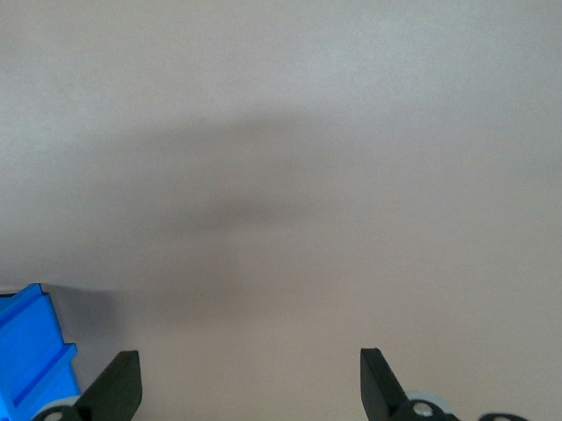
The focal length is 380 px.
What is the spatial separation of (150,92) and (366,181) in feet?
1.017

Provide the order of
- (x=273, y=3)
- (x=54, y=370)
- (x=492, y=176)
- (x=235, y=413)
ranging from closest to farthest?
(x=273, y=3) → (x=492, y=176) → (x=54, y=370) → (x=235, y=413)

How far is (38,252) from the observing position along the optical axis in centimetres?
56.9

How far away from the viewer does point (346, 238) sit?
0.534 metres

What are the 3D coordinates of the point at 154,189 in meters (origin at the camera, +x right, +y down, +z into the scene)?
(-0.179, -0.029, 0.529)

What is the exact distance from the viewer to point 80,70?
1.593ft

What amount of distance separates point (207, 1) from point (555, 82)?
0.434m

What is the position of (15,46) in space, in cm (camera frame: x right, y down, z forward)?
(-34.5, -21.3, 48.1)

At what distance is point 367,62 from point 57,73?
402 mm

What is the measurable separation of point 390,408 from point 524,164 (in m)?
0.487

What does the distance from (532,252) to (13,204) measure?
0.756m

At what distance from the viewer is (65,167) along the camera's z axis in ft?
1.725

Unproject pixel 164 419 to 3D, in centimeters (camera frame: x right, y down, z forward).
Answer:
(-20.9, 37.6, 65.6)

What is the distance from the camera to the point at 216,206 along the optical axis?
53.0 centimetres

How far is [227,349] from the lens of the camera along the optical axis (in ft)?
1.974

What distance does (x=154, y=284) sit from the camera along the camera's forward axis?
0.574m

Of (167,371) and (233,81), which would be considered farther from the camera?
(167,371)

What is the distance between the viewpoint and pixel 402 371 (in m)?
0.594

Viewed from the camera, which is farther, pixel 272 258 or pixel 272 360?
pixel 272 360

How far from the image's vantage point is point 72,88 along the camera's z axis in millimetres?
493

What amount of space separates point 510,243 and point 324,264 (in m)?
0.259

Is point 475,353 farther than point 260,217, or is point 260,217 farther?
point 475,353

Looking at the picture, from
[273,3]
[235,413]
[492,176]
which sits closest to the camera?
[273,3]
